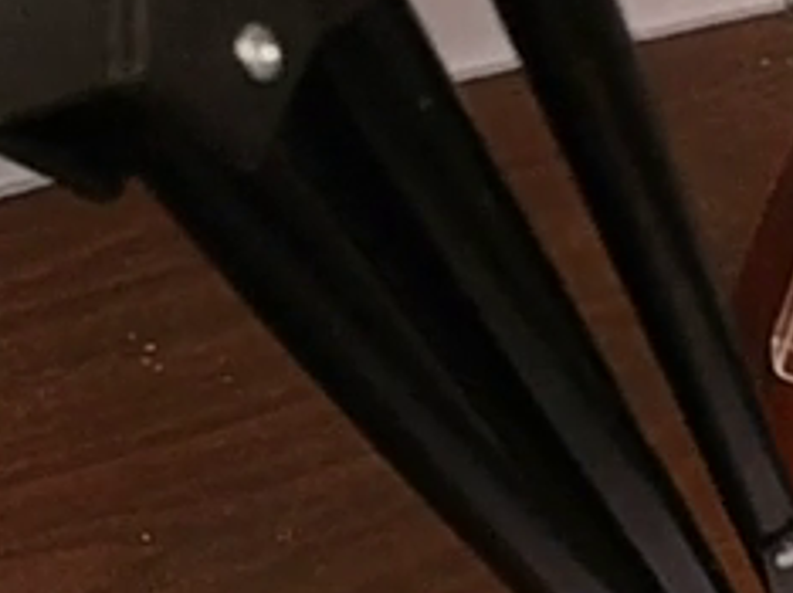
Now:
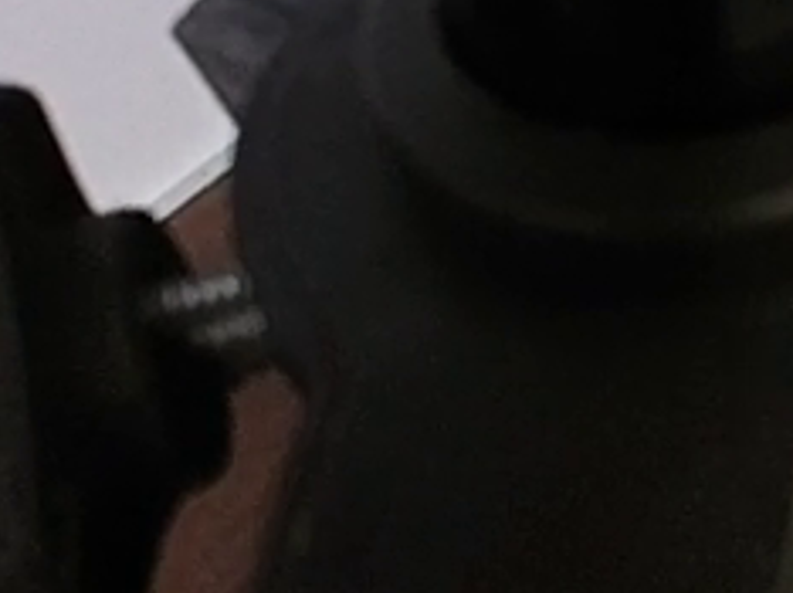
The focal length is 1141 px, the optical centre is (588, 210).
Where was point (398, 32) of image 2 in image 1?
moved
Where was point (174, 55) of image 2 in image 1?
out of view
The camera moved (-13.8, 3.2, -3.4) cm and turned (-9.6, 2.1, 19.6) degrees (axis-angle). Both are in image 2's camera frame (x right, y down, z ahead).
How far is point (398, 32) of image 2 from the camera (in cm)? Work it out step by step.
Match in image 1: it moved, so can't triangulate
Depth by eye ≈ 6.5 cm
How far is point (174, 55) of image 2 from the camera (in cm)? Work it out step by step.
Match in image 1: out of view, so can't triangulate
Depth by eye ≈ 53.3 cm
